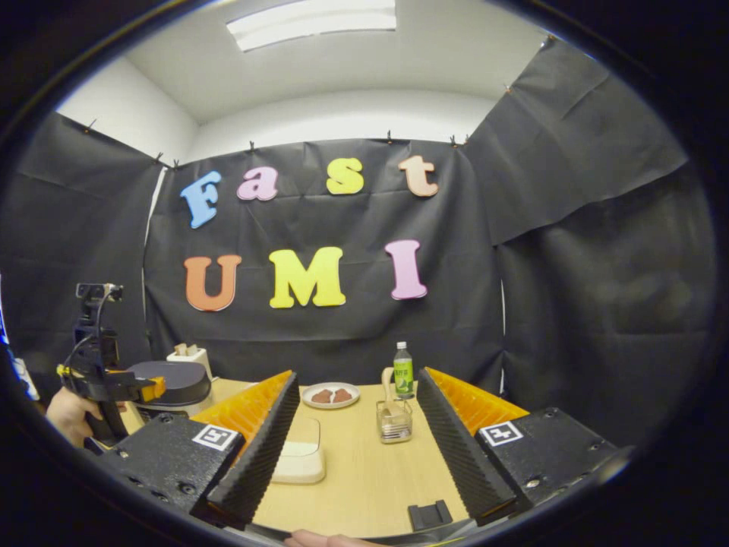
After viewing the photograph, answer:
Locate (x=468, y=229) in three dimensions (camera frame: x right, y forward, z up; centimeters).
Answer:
(52.9, 113.1, 25.5)

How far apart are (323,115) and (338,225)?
4.682ft

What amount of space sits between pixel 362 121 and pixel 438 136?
66.2 centimetres

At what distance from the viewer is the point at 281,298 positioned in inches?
42.69

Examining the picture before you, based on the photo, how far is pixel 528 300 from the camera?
863mm

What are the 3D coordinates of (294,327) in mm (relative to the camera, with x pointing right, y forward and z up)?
(-322, 1062, -280)

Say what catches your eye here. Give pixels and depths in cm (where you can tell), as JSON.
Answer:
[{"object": "wooden spoon", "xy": [386, 384]}, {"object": "chopstick holder", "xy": [394, 423], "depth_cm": 43.4}]

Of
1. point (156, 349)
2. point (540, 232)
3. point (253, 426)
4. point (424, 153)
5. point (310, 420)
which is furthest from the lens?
point (424, 153)

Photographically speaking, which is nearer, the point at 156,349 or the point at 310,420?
the point at 310,420

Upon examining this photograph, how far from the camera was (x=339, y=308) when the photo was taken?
3.604 ft

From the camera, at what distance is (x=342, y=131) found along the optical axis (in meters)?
1.424

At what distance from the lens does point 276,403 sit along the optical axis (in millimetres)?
103

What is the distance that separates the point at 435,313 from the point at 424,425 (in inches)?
25.58

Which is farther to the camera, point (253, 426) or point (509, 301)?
point (509, 301)

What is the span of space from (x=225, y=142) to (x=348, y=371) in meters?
2.273

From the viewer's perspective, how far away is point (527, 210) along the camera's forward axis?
2.684 feet

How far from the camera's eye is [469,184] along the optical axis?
1.175 meters

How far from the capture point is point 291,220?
1145 millimetres
